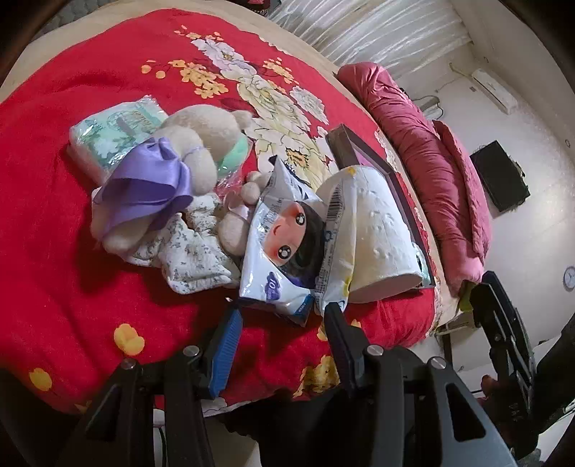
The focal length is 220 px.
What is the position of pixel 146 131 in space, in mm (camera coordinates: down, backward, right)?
(-79, -109, -92)

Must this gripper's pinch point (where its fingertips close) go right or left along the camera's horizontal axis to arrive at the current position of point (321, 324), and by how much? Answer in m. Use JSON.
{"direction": "right", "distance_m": 0.032}

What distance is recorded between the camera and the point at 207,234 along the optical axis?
134 millimetres

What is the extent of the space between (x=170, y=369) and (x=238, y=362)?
79 mm

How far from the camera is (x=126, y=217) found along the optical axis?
62mm

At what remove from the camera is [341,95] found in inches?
23.73

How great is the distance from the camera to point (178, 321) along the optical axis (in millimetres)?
114

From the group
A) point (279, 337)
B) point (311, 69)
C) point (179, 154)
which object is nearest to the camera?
point (179, 154)

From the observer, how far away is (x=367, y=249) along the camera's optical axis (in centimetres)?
17.5

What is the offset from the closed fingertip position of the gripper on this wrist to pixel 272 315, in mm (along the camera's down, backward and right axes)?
(12, -25, -9)

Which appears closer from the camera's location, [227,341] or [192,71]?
[227,341]

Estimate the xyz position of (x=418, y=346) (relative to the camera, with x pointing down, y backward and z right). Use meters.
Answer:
(0.740, -1.365, 1.034)

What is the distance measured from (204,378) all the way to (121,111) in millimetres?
170

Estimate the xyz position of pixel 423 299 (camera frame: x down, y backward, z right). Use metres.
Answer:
(0.093, -0.361, 0.268)

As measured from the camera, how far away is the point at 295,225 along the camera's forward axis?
5.55 inches

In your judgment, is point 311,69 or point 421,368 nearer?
point 421,368

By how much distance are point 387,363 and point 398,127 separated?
1.149m

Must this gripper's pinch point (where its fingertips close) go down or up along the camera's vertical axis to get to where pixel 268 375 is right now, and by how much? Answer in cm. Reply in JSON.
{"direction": "down", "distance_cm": 6.0}

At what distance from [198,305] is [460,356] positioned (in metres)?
2.765

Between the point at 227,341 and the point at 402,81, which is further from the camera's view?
the point at 402,81

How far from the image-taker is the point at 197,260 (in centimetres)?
11.0

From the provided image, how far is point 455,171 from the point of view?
69.3 cm

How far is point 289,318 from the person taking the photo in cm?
14.0

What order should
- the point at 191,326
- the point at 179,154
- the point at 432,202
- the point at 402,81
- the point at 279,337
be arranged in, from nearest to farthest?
1. the point at 179,154
2. the point at 191,326
3. the point at 279,337
4. the point at 432,202
5. the point at 402,81

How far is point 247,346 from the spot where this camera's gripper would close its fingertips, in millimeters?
41

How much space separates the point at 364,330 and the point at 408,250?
0.101 meters

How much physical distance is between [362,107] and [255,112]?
97.9cm
